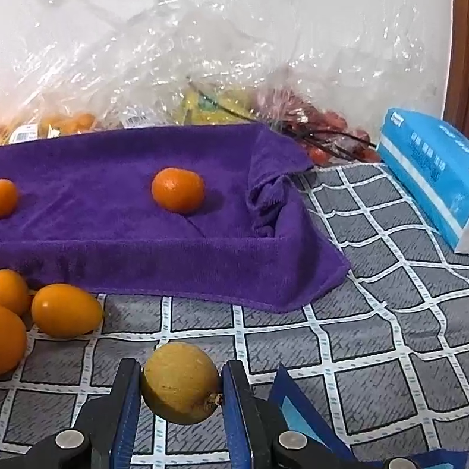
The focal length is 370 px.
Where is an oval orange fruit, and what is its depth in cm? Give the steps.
Location: (175, 188)
Edge pixels: (151, 184), (204, 196)
Size in the image = √((204 − 151)² + (196 − 184)²) = 54 px
Actual size ≈ 4.3 cm
Distance = focal length × actual size ÷ size in the image = 370 × 4.3 ÷ 54 = 29.5 cm
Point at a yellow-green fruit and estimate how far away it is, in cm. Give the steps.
Location: (182, 381)
Edge pixels: (177, 423), (187, 343)
Size in the image = √((187 − 177)² + (423 − 343)²) = 81 px
Actual size ≈ 2.6 cm
Distance = focal length × actual size ÷ size in the image = 370 × 2.6 ÷ 81 = 11.9 cm
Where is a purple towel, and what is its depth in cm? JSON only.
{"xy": [86, 225], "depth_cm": 29.5}
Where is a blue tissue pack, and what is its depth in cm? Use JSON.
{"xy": [466, 195], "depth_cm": 20.5}
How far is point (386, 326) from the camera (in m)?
0.174
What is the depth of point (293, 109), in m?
0.369
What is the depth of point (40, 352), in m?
0.205
